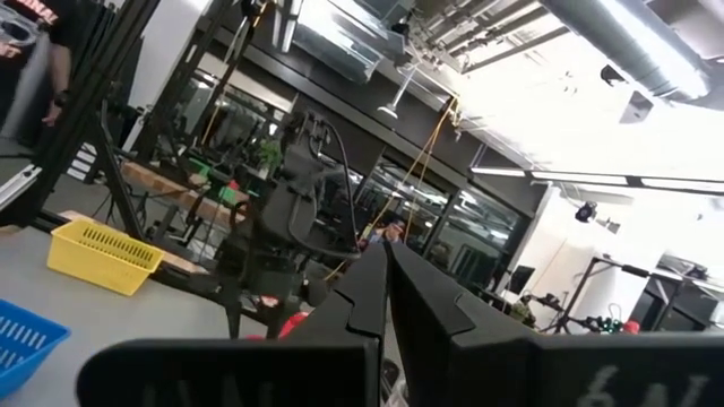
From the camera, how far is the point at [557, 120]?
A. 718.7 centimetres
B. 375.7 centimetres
B. 375.7 centimetres

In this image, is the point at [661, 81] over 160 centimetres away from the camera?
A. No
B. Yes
B. Yes

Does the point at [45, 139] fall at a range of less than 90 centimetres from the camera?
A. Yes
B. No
A. Yes

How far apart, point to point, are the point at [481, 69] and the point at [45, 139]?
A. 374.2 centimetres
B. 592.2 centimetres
A. 374.2 centimetres

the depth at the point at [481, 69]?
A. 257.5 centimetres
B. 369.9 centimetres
B. 369.9 centimetres

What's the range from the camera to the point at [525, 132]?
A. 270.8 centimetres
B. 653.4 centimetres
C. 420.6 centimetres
C. 420.6 centimetres

